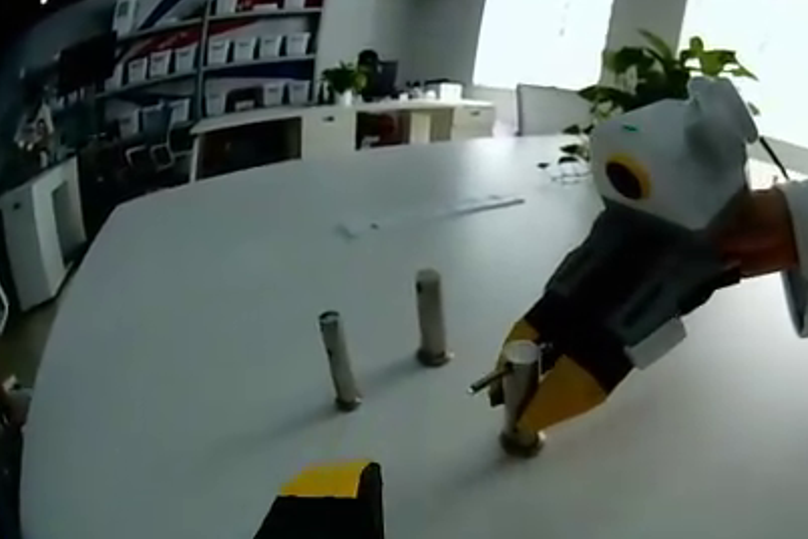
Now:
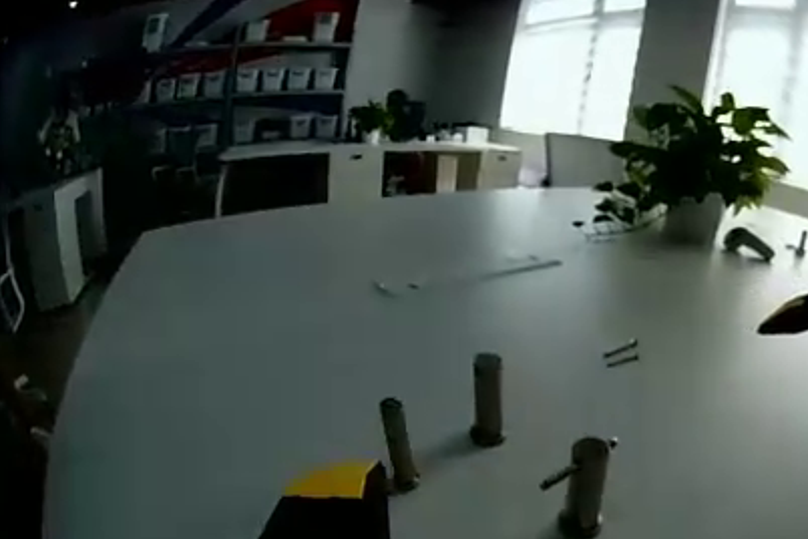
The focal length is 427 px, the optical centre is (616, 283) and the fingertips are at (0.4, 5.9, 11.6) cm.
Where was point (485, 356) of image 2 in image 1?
[425, 272]
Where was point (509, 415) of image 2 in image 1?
[454, 335]
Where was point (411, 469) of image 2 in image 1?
[353, 390]
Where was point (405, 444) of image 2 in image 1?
[345, 362]
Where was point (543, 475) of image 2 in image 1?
[474, 380]
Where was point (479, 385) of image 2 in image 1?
[421, 303]
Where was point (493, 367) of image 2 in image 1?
[433, 282]
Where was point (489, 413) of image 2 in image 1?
[432, 331]
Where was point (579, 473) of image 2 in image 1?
[516, 385]
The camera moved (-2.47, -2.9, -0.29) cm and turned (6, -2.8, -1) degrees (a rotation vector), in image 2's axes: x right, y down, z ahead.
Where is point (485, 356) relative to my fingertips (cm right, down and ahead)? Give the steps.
In image 1: (425, 272)
Lens distortion: too large to triangulate
Depth by eye: about 26.7 cm
Right of the camera: about -8.6 cm
Down from the camera: about 4.8 cm
From the fingertips = (right, down, depth) - fingertips = (-8.6, 4.8, 26.7) - (0.4, 5.9, 11.6) = (-9.0, -1.1, 15.1) cm
Between the fingers? no
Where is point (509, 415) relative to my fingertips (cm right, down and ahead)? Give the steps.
In image 1: (454, 335)
Lens distortion: too large to triangulate
Depth by eye: about 31.2 cm
Right of the camera: about -8.3 cm
Down from the camera: about 10.2 cm
From the fingertips = (right, down, depth) - fingertips = (-8.3, 10.2, 31.2) - (0.4, 5.9, 11.6) = (-8.7, 4.3, 19.6) cm
Between the fingers? no
